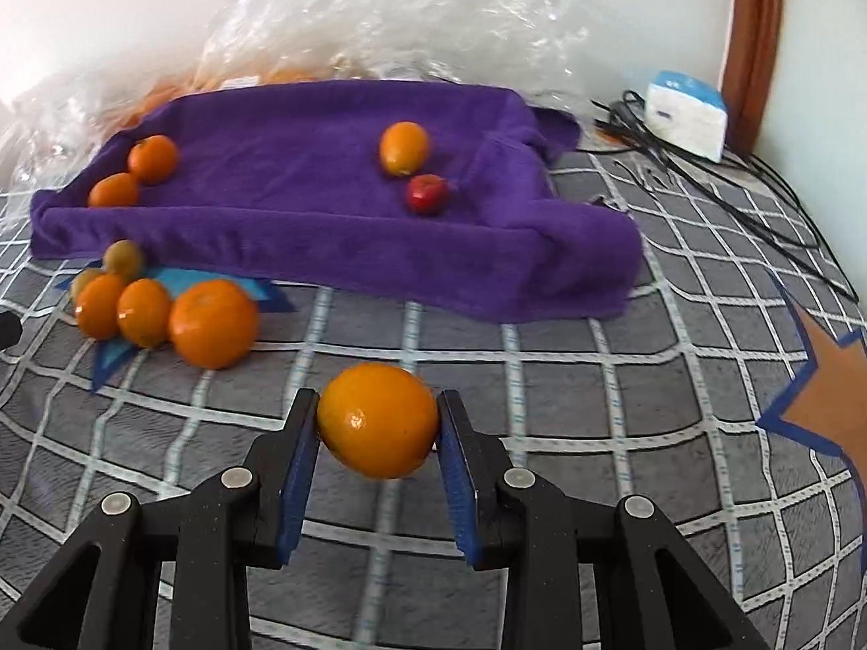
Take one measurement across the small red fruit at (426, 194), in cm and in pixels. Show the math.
Actual size ≈ 2.3 cm
Edge pixels: (406, 194), (448, 194)
Size in pixels = 448 - 406 = 42 px
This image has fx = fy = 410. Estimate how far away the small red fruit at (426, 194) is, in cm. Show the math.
Distance from the camera = focal length * actual size / size in pixels = 410 * 2.3 / 42 = 22.5 cm
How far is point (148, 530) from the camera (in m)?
0.062
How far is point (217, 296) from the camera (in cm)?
16.0
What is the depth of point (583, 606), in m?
0.086
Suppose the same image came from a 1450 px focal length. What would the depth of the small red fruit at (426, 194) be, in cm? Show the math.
Distance from the camera = focal length * actual size / size in pixels = 1450 * 2.3 / 42 = 79.4 cm
